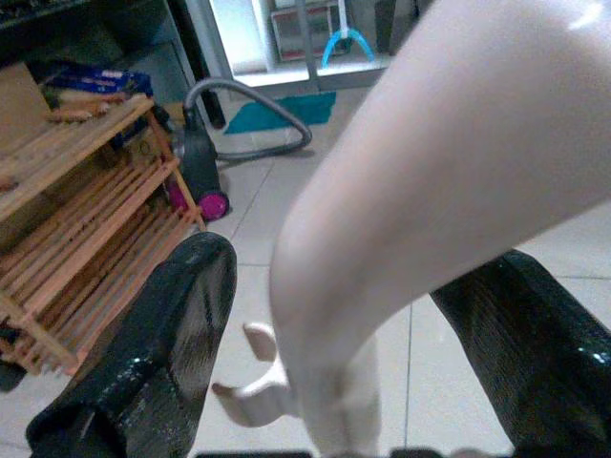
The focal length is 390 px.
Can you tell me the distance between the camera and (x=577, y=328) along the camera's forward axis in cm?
5.9

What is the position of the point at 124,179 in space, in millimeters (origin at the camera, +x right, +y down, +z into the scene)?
(-477, -125, 1019)

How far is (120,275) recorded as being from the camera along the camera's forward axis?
1059 mm

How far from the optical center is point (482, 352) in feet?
0.253

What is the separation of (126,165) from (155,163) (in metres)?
0.107

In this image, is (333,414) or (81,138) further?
(81,138)

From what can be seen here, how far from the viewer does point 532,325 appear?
0.209ft

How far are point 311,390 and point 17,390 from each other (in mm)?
1103

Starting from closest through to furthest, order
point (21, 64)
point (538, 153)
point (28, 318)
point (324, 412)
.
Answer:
point (538, 153) < point (324, 412) < point (28, 318) < point (21, 64)

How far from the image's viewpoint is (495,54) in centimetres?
5.4

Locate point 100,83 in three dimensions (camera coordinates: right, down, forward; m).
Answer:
(-0.589, -0.415, 1.111)

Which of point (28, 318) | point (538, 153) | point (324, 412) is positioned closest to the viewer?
point (538, 153)

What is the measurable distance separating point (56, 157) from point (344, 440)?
0.863 metres

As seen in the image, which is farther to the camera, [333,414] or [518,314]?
[333,414]

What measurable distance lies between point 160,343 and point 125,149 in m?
1.194

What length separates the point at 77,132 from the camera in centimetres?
85.4

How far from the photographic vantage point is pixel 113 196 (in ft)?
3.220

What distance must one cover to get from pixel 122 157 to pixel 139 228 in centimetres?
21.0

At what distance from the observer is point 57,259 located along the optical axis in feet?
2.705

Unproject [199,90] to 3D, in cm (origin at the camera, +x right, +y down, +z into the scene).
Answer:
(-30.1, -38.8, 109.2)

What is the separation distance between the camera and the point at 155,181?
3.202 feet

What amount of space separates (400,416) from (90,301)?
788mm

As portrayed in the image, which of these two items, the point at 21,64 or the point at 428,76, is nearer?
the point at 428,76
